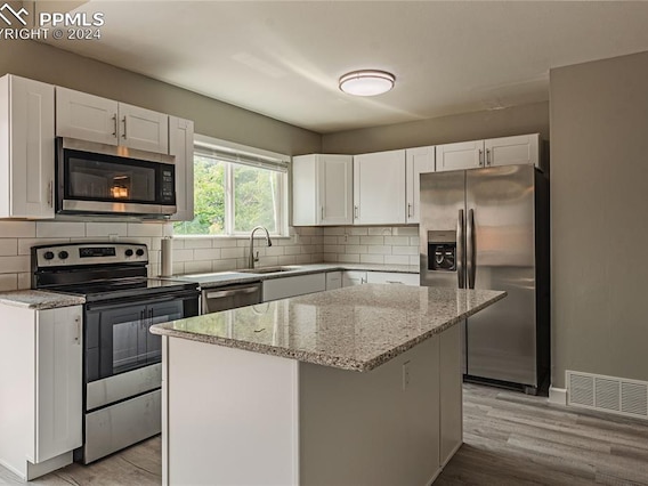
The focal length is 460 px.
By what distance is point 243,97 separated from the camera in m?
4.02

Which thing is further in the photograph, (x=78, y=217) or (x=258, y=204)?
(x=258, y=204)

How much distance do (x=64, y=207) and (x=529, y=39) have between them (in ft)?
9.77

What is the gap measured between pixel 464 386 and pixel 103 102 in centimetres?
341

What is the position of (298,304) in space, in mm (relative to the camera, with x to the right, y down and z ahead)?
(-120, 286, 2147)

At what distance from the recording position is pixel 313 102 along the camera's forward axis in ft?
13.7

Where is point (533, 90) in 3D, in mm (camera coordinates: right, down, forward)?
(1777, -1293, 3884)

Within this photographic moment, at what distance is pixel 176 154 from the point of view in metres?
3.35

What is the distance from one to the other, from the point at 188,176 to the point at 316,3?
1606 millimetres

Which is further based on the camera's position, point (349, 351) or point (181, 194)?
point (181, 194)

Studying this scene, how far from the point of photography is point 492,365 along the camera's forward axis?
12.2 ft

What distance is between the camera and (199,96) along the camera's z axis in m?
3.93

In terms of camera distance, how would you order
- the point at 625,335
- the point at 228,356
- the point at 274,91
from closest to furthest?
the point at 228,356 < the point at 625,335 < the point at 274,91

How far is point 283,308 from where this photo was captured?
6.65 ft

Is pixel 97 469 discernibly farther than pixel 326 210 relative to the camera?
No

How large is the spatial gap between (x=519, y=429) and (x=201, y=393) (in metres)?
2.25

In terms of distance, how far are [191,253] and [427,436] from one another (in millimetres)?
2464

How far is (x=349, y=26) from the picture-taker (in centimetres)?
267

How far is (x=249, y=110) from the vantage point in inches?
175

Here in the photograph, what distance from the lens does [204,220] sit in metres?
4.08

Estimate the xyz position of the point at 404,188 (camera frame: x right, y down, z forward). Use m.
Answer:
(0.81, -0.55, 4.64)

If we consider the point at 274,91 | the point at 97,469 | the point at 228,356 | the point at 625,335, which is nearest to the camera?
the point at 228,356

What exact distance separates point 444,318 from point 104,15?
2420mm
